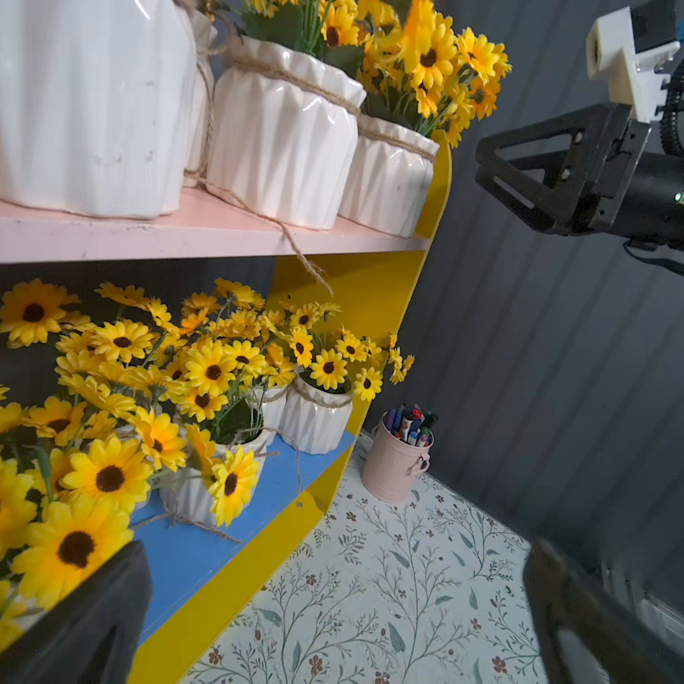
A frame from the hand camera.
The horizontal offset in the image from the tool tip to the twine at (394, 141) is 47 mm right.
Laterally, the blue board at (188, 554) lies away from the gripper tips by 122 mm left.
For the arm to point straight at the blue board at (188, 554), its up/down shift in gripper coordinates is 203 mm down.
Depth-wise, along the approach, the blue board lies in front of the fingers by 147 mm.
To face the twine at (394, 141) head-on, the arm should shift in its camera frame up.
